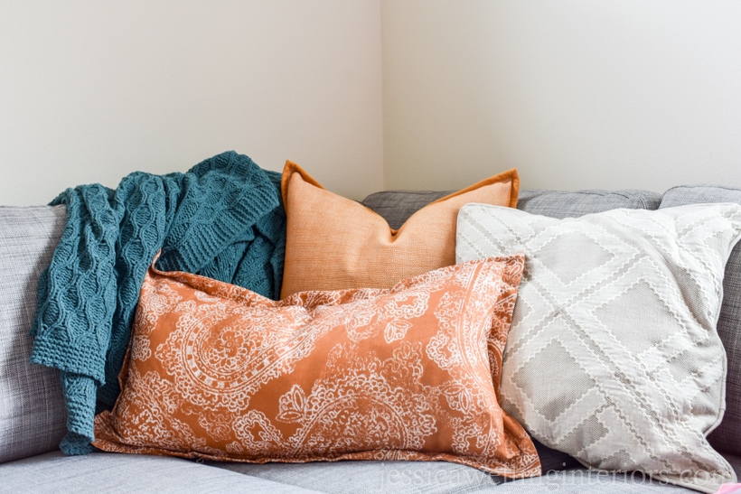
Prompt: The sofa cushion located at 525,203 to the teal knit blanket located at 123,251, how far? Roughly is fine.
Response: 81 centimeters.

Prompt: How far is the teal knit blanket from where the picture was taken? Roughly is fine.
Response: 196 centimeters.

